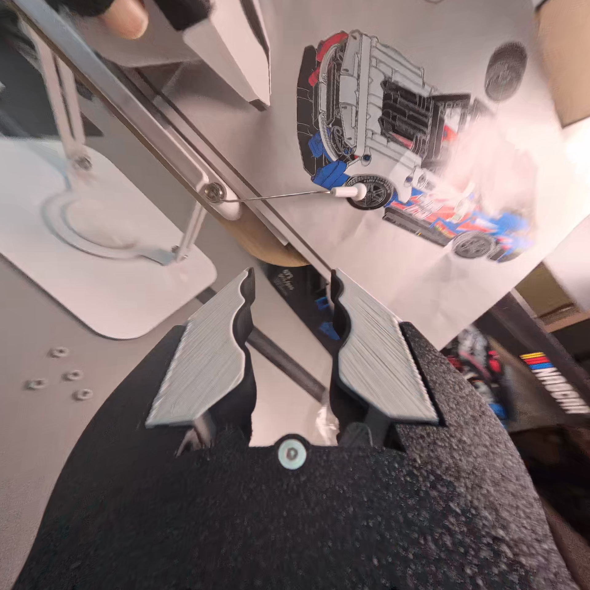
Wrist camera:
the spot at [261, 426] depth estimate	26.7 cm.
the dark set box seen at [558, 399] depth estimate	29.9 cm.
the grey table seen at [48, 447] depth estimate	15.9 cm.
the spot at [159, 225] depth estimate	31.6 cm.
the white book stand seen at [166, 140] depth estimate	13.4 cm.
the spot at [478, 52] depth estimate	14.1 cm.
